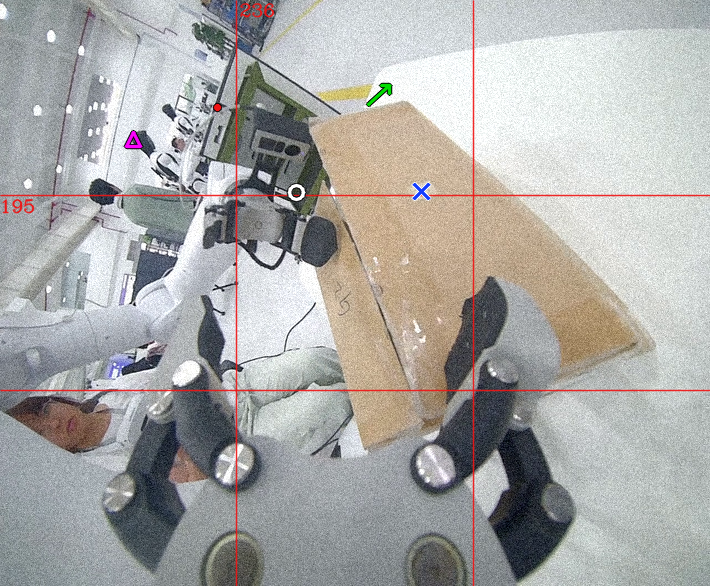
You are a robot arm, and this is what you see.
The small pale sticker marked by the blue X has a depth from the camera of 19.9 cm.
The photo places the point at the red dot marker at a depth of 167.1 cm.
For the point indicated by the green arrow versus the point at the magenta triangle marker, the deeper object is the point at the magenta triangle marker.
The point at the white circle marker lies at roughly 207.0 cm from the camera.
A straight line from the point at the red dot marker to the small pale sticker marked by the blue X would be 202.9 cm long.
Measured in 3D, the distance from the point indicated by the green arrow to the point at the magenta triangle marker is 326.9 cm.
